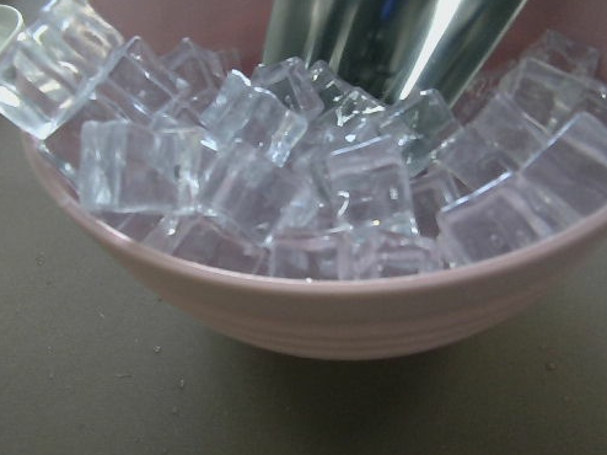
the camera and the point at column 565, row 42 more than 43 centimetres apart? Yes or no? No
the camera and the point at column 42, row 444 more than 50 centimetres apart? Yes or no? No
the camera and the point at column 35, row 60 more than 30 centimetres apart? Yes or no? No
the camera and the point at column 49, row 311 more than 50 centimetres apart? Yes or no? No
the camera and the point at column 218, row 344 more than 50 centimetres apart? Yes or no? No
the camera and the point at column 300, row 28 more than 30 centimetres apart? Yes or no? No
